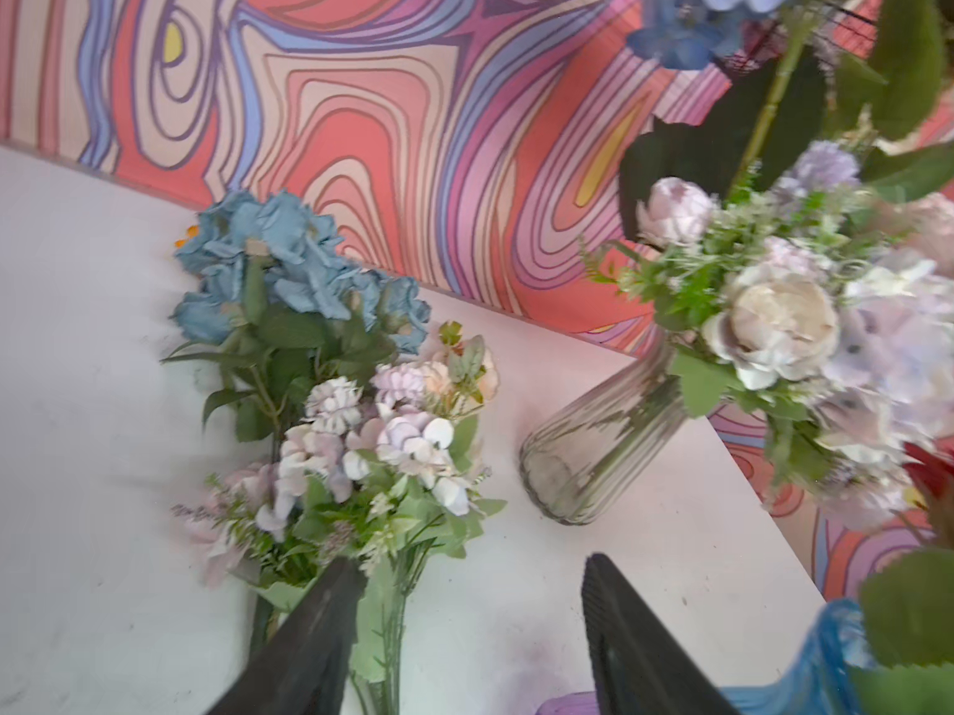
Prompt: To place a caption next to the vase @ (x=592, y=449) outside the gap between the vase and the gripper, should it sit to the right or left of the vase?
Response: right

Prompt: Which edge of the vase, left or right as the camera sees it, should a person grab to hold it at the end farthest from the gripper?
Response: right

